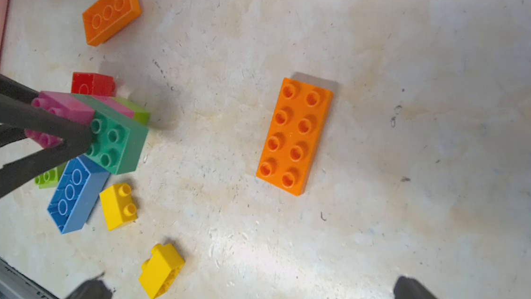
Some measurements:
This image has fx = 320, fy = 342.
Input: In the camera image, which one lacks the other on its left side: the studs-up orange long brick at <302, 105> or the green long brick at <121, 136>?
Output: the green long brick
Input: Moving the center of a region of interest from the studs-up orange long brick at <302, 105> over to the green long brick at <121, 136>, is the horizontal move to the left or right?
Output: left
